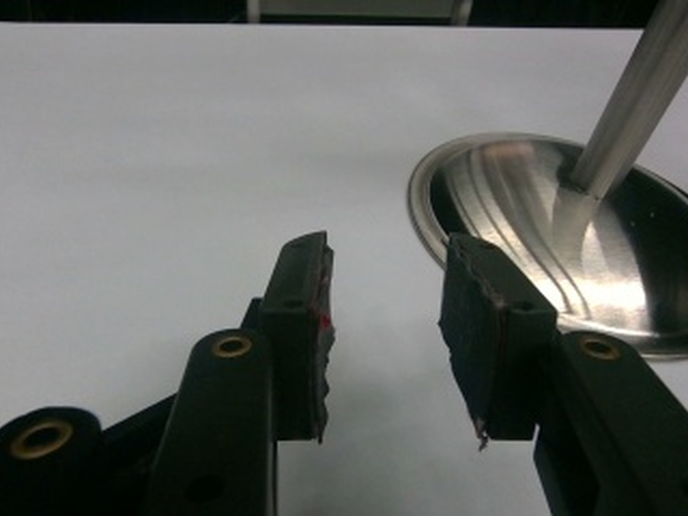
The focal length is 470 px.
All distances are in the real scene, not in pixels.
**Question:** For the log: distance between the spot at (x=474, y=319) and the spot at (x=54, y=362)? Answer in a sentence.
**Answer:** It comes to 12.1 cm.

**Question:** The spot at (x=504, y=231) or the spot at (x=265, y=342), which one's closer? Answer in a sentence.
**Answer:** The spot at (x=265, y=342) is in front.

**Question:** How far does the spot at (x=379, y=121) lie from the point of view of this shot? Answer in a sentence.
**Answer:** It's 26.1 cm away.

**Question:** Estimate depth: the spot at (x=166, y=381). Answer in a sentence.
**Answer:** The camera is 13.4 cm from the spot at (x=166, y=381).

